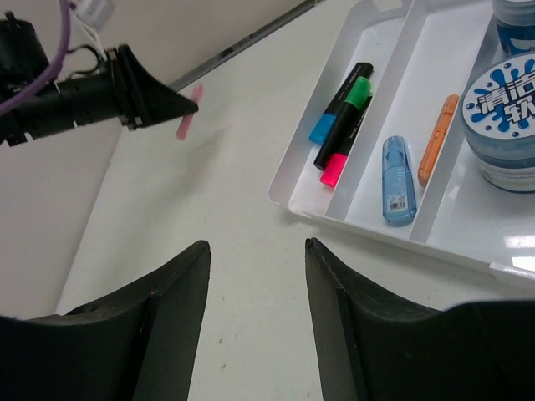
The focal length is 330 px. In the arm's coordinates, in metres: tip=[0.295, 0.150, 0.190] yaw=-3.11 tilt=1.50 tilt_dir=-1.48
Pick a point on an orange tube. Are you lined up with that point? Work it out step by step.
Orange tube: pixel (430, 158)
Spot straight below the gripper: (402, 319)
Offset right in the image ~ 0.062 m
Offset up in the image ~ 0.109 m
Image right, in the arm's axes = (cos(yaw), sin(yaw)) = (cos(-3.11), sin(-3.11)) = (-1.000, -0.032)
Image up, in the arm's axes = (-sin(yaw), cos(yaw)) = (0.032, -1.000)
Move = offset right * image right + offset up * image up = 0.062 * (-1.000, -0.032) + 0.109 * (0.032, -1.000) = (-0.059, -0.111) m
Target = tip + move = (0.295, 0.150) + (-0.059, -0.111) = (0.236, 0.039) m
Distance to move = sqrt((-0.059)**2 + (-0.111)**2) = 0.126 m
Lined up (within 0.02 m)? 0.126 >= 0.02, so no
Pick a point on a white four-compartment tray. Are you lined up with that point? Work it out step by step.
White four-compartment tray: pixel (428, 48)
Spot straight below the gripper: (402, 319)
Offset right in the image ~ 0.096 m
Offset up in the image ~ 0.250 m
Image right, in the arm's axes = (cos(yaw), sin(yaw)) = (cos(-3.11), sin(-3.11)) = (-1.000, -0.032)
Image up, in the arm's axes = (-sin(yaw), cos(yaw)) = (0.032, -1.000)
Move = offset right * image right + offset up * image up = 0.096 * (-1.000, -0.032) + 0.250 * (0.032, -1.000) = (-0.088, -0.253) m
Target = tip + move = (0.295, 0.150) + (-0.088, -0.253) = (0.207, -0.103) m
Distance to move = sqrt((-0.088)**2 + (-0.253)**2) = 0.268 m
Lined up (within 0.02 m)? 0.268 >= 0.02, so no
